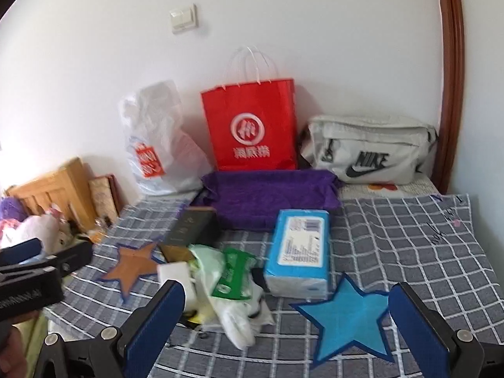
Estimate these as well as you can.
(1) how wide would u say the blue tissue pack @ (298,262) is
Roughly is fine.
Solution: Just about 0.09 m.
